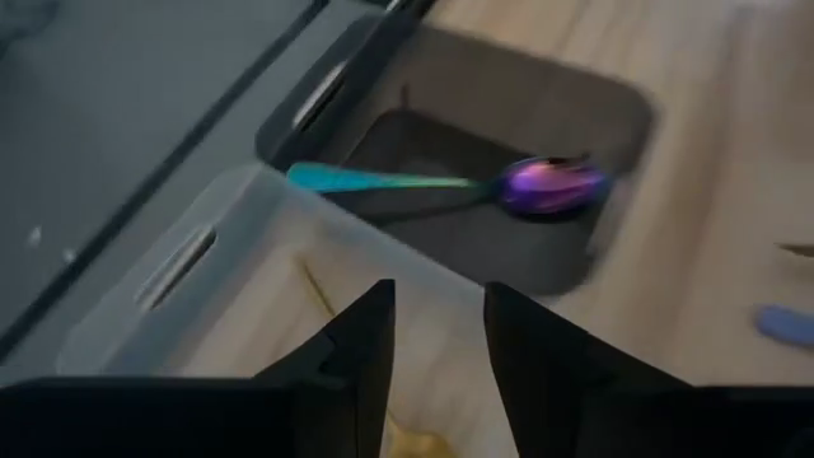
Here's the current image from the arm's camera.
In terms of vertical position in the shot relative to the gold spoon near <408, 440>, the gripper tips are further up.
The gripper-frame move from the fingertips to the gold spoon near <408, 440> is 0.01 metres left, 0.13 metres down and 0.08 metres forward.
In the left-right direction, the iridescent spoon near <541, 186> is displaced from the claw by 0.07 metres right.
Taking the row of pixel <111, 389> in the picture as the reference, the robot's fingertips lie above it.
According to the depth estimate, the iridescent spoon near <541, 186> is 0.27 metres from the camera.
